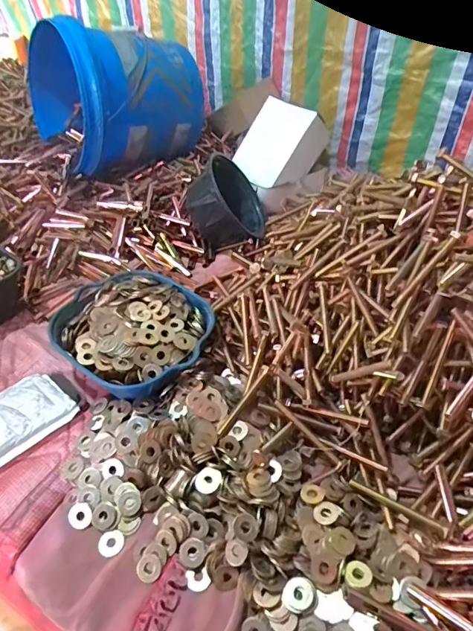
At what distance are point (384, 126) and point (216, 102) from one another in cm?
47.3

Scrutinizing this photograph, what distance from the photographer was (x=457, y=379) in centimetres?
48.2

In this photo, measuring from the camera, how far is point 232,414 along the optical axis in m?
0.501

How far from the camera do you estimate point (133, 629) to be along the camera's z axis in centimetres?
38.5

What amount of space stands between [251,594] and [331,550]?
85 millimetres

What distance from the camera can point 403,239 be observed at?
542 mm

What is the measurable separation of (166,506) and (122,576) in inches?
2.90

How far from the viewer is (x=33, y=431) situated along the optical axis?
19.69 inches

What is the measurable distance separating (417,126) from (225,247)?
51.3 centimetres

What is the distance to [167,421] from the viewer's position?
0.499m

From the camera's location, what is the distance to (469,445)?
0.484 metres

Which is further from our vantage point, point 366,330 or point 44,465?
point 366,330

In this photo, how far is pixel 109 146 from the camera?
80.8cm

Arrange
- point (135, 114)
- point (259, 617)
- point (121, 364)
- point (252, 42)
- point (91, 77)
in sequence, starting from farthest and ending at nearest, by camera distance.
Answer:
point (252, 42), point (135, 114), point (91, 77), point (121, 364), point (259, 617)

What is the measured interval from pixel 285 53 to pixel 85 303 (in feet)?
2.558

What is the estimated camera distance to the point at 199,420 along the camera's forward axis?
50.2 cm

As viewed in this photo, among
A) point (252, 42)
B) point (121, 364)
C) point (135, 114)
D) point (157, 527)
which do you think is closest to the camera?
point (157, 527)

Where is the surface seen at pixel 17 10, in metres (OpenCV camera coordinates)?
(-0.758, -1.054, 1.492)

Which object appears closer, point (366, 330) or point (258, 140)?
point (366, 330)

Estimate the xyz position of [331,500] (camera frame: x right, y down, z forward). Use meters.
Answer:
(0.102, 0.198, 0.463)

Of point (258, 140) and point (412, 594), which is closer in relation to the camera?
point (412, 594)

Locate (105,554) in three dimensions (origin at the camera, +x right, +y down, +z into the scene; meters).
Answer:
(-0.133, 0.242, 0.436)

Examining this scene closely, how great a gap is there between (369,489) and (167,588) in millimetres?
229
